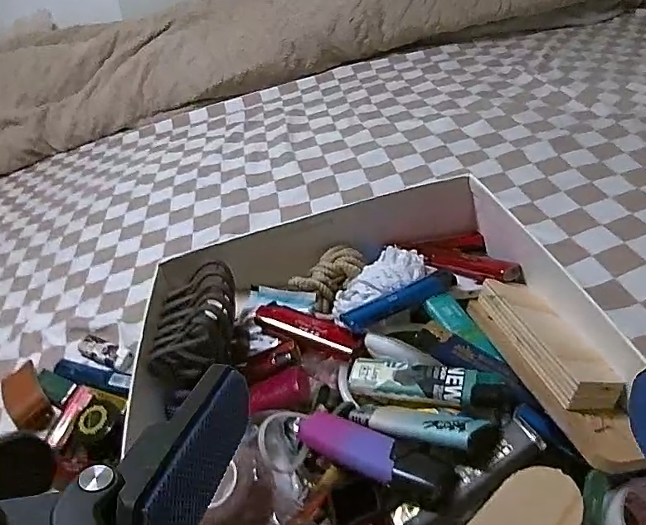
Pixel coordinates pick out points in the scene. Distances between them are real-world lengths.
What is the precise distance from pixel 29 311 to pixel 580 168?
72.7 centimetres

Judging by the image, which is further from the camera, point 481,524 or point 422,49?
point 422,49

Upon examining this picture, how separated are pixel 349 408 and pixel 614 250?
30.9 centimetres

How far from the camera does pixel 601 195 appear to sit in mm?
494

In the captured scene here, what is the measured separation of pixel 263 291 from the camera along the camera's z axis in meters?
0.383

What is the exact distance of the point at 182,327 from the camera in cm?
32.4

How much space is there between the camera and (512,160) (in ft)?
1.949

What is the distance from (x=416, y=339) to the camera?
28.9 cm

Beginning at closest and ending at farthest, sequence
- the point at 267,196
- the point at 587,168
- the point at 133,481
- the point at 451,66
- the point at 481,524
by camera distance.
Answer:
the point at 133,481 < the point at 481,524 < the point at 587,168 < the point at 267,196 < the point at 451,66

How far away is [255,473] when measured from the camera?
0.224m

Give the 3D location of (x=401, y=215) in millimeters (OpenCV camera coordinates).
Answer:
(62, -37, 399)

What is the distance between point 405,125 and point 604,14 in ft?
2.236

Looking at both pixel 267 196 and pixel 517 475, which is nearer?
pixel 517 475

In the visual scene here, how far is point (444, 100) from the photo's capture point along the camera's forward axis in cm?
79.9

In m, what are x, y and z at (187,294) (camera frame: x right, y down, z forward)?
(-0.101, 0.024, 0.370)

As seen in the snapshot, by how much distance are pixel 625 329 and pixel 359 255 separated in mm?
217

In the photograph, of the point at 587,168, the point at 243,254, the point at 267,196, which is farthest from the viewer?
the point at 267,196

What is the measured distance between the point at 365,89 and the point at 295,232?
2.009ft

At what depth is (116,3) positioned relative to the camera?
1.184 m

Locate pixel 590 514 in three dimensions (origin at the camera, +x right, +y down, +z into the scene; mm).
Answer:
(110, 115, 184)

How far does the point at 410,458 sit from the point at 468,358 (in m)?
0.078

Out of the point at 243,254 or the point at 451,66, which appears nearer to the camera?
the point at 243,254

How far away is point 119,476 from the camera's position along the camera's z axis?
79mm
